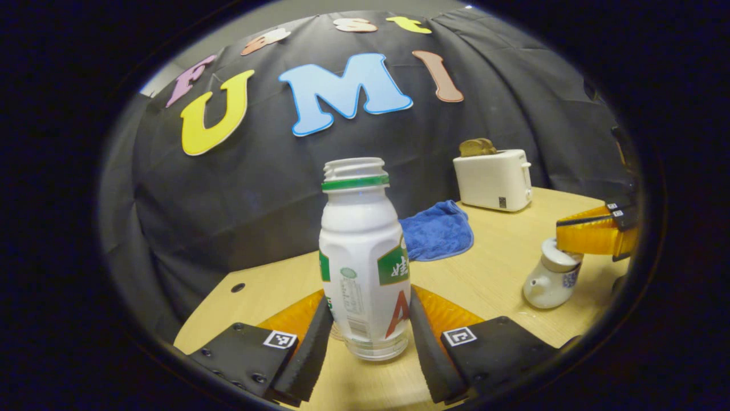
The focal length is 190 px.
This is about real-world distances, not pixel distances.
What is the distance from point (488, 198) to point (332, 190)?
492 millimetres

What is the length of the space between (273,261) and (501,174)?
734mm

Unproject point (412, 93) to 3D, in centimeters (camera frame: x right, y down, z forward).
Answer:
(14.7, -41.2, 45.5)

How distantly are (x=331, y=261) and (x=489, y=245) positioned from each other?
0.334 metres

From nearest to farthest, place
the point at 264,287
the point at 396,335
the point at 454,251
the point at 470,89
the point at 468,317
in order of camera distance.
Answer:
the point at 468,317, the point at 396,335, the point at 454,251, the point at 264,287, the point at 470,89

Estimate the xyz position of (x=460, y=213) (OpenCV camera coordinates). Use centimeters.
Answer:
(23.5, 1.3, 40.8)

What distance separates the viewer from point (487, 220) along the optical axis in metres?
0.389

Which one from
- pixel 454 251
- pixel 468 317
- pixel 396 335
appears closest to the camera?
pixel 468 317

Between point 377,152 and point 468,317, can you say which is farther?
point 377,152

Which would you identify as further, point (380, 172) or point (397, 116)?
point (397, 116)

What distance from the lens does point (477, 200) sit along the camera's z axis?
477 mm

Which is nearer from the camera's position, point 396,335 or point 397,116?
point 396,335

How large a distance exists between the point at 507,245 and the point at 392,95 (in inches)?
21.36

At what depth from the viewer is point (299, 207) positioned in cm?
50.0

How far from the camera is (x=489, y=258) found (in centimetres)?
25.5

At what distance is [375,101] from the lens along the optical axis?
45.3cm

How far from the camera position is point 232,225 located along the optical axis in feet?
1.571

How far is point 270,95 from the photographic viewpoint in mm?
403

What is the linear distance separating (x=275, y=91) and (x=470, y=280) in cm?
71.9

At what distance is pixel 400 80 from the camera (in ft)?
1.446

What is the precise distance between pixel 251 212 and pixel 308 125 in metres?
0.335

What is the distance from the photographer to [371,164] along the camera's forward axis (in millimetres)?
93

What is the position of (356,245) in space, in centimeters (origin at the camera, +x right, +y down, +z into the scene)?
(-0.4, 2.0, 8.6)
